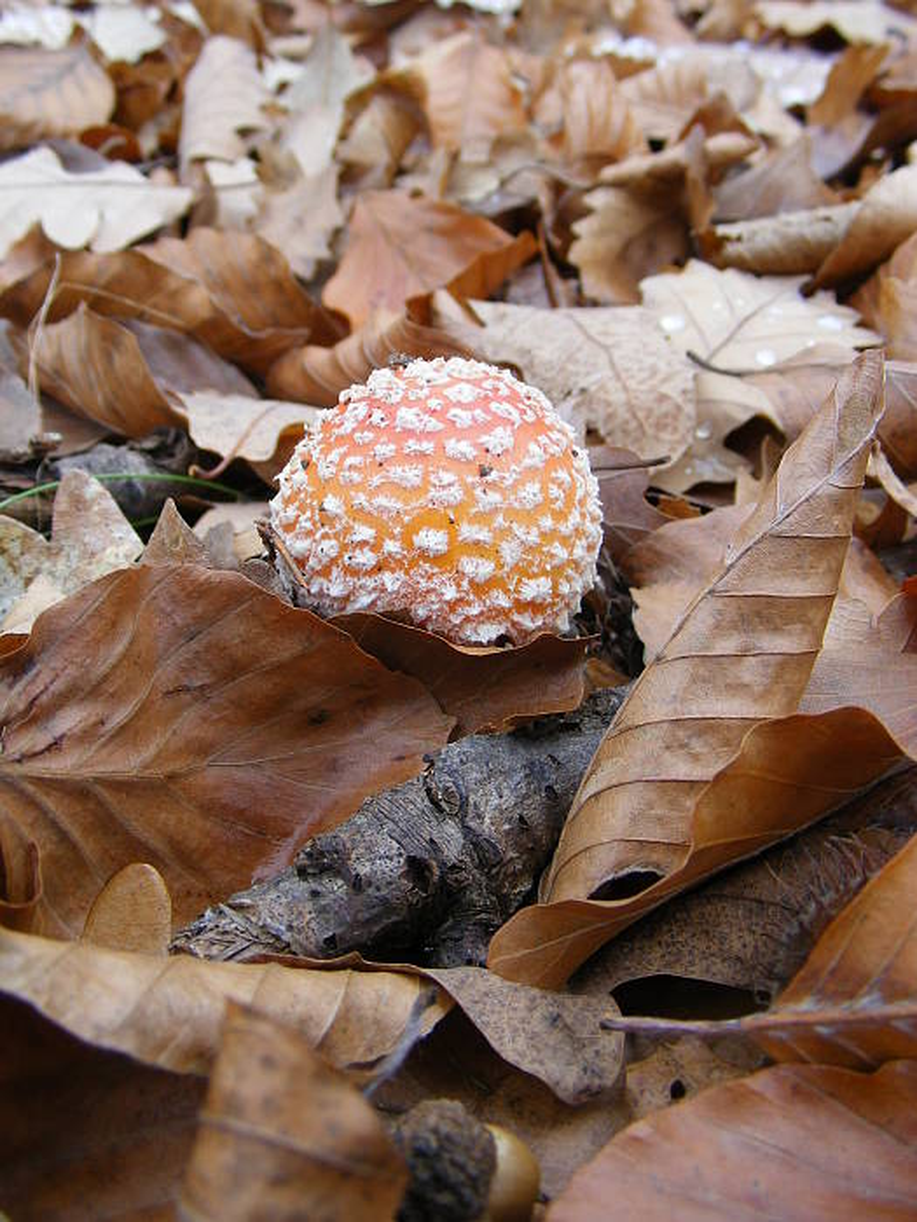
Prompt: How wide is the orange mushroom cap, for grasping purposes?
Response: about 4.0 centimetres

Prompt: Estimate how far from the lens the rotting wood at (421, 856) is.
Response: about 15.6 centimetres

